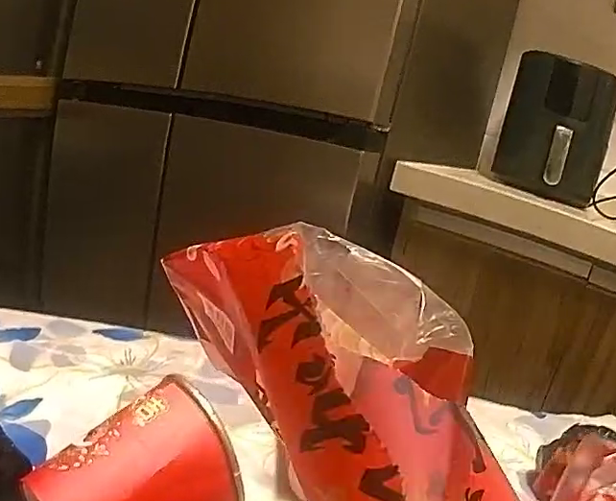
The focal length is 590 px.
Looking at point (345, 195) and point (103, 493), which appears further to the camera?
point (345, 195)

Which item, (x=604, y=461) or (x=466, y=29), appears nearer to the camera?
(x=604, y=461)

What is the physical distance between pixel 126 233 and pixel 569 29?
43.82 inches

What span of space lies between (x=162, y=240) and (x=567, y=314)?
693 millimetres

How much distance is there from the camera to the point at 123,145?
3.492ft

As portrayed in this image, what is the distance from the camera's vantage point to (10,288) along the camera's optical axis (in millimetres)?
1311

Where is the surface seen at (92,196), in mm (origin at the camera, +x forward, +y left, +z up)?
(1119, 422, 122)

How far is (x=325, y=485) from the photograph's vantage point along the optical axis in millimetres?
87

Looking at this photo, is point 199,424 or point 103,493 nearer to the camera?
point 103,493

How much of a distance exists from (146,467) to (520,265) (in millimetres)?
776

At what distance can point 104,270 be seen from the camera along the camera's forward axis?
1125mm

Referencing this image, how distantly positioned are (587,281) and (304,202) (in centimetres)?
44.6

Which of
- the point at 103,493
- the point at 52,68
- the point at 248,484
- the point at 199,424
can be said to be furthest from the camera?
the point at 52,68

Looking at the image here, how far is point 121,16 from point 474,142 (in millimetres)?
820

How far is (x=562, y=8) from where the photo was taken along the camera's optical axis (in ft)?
4.25

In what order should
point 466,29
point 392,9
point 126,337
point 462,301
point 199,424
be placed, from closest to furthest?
point 199,424
point 126,337
point 392,9
point 462,301
point 466,29

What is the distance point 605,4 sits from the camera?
124.5 centimetres

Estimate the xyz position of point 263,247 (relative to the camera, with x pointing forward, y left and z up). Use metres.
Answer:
(0.112, 0.008, 0.001)

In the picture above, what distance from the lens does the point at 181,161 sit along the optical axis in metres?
1.00

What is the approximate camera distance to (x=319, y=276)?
141 mm

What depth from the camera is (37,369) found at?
1.262 feet

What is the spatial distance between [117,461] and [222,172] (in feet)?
2.54

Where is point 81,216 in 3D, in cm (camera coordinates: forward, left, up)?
(114.2, 45.6, 8.6)
